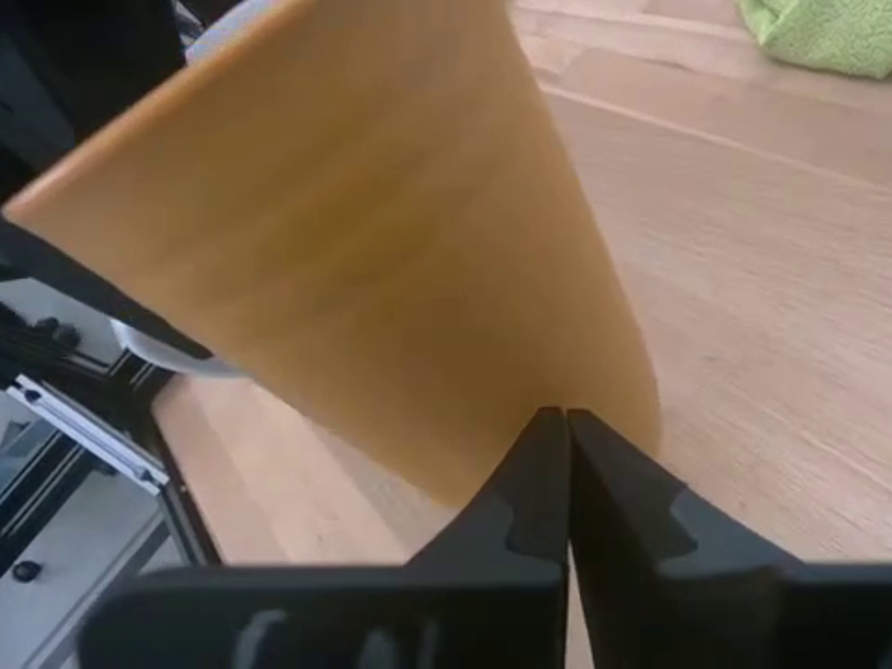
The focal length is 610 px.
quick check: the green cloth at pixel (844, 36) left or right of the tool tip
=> Right, no doubt.
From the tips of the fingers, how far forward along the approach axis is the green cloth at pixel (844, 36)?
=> 33 cm in the pointing direction.
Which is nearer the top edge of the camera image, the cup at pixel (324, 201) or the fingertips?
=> The cup at pixel (324, 201) is nearer the top of the camera image than the fingertips.
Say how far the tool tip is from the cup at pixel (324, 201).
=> 6 cm away.
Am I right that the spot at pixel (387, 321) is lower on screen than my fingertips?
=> No.
